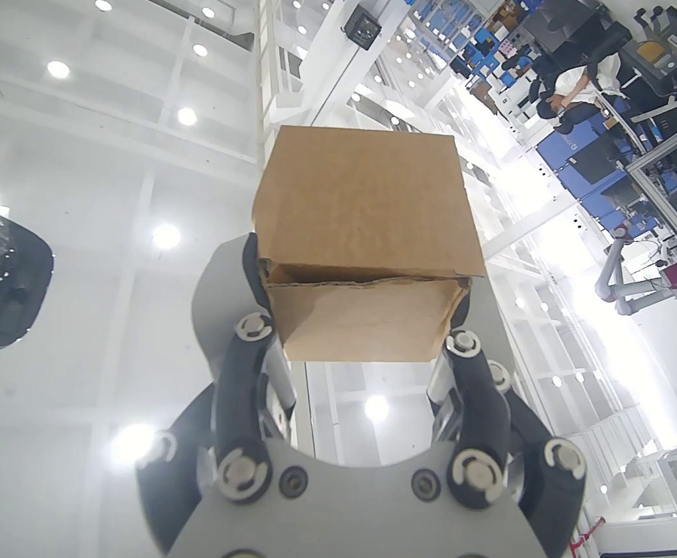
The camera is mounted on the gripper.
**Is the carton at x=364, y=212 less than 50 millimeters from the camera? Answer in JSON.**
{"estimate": false}

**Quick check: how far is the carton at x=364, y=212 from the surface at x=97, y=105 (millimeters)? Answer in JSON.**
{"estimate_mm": 8158}

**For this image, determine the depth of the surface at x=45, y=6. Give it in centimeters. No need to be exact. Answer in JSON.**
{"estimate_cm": 566}

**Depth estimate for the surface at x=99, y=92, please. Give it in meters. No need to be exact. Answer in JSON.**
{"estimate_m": 6.00}

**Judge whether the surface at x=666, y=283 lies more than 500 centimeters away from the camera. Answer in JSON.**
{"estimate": false}

